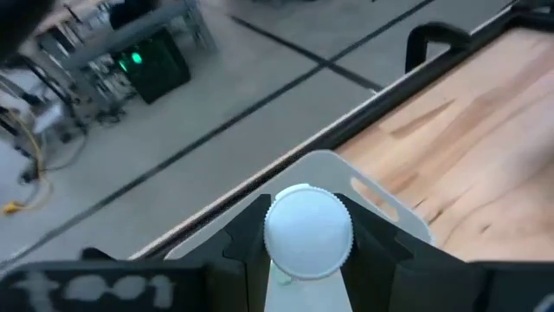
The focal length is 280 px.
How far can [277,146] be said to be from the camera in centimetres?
161.6

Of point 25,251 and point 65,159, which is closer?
point 25,251

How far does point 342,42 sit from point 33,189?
2655mm

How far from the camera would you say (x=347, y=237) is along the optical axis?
79 millimetres

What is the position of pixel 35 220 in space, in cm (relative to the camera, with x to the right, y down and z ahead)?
(-164.8, 41.5, 187.6)

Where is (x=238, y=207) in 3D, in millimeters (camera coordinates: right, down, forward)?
(-39, 46, 266)

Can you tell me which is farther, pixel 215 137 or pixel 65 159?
pixel 65 159

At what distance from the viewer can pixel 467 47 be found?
0.425 meters

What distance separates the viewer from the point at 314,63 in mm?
2081

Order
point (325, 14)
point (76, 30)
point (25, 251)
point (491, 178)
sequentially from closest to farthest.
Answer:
1. point (491, 178)
2. point (25, 251)
3. point (76, 30)
4. point (325, 14)

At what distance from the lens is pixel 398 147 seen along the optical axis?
355mm

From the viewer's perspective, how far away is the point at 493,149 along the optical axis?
0.314 m

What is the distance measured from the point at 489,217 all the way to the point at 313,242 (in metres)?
0.271

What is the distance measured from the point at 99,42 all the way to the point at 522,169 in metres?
2.659

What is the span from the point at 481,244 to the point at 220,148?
1.621 metres

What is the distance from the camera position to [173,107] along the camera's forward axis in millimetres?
2301

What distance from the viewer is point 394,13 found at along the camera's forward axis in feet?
7.314

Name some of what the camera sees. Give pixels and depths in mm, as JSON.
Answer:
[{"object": "white-capped pill bottle", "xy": [308, 233], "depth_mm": 80}]
